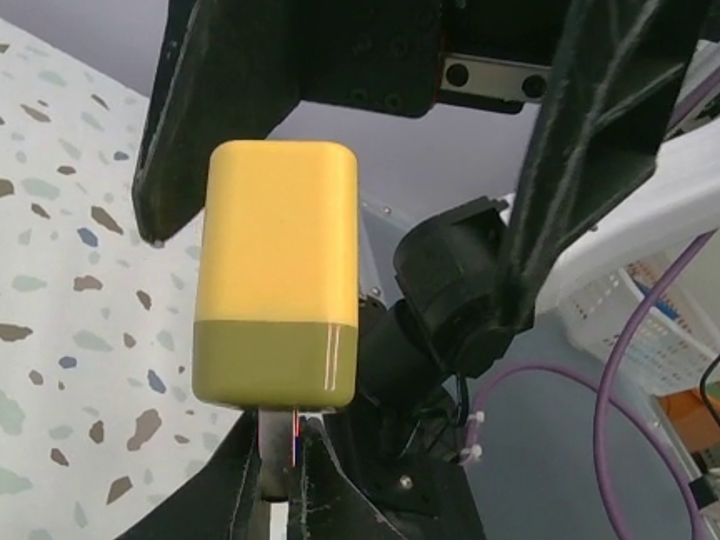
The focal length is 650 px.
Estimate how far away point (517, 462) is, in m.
0.545
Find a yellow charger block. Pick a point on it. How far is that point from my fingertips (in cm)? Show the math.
Where the fingertips would meet: at (281, 426), depth ≈ 14.8 cm
Yellow charger block: at (279, 262), depth ≈ 10.1 cm
Forward = object depth − fingertip depth = 10.1 − 14.8 = -4.7 cm
Right of the fingertips ≈ 0.2 cm
Down from the fingertips ≈ -3.3 cm
Straight-line distance = √(forward² + right² + down²) = √((-4.7)² + 0.2² + (-3.3)²) = 5.7 cm
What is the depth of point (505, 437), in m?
0.561
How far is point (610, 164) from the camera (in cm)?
15.0
